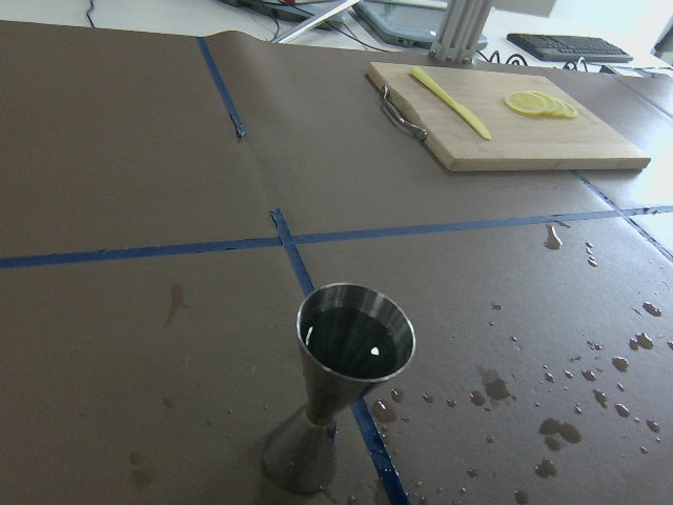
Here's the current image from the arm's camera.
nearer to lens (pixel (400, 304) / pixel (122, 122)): Pixel (400, 304)
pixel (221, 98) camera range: 547 mm
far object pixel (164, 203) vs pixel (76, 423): Pixel (164, 203)
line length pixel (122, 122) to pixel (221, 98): 124 mm
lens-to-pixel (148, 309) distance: 301 mm
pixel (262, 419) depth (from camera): 262 mm
